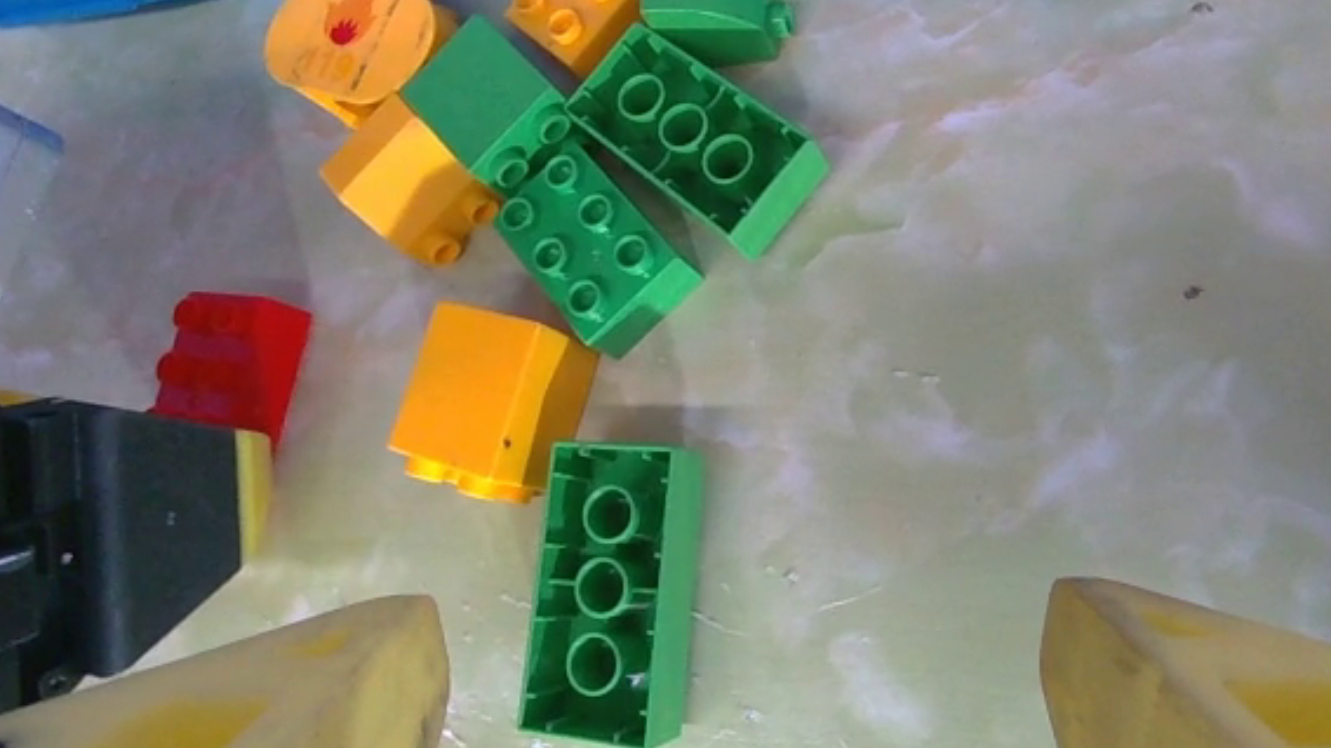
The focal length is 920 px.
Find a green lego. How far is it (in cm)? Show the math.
Position in the image: (617, 577)
Endpoints: (599, 740), (631, 445)
Span in the image = √((631 - 599)² + (740 - 445)²) = 297 px
Real span ≈ 6.4 cm
Distance = focal length × real span / span in the image = 920 × 6.4 / 297 = 19.8 cm
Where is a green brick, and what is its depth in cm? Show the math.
Position in the image: (570, 224)
Endpoints: (525, 183), (655, 322)
Span in the image = √((655 - 525)² + (322 - 183)²) = 190 px
Real span ≈ 5.1 cm
Distance = focal length × real span / span in the image = 920 × 5.1 / 190 = 24.7 cm
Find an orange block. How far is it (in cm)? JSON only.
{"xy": [582, 3], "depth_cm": 25.7}
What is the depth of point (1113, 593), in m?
0.085
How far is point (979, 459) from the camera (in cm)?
20.7
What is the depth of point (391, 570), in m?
0.246
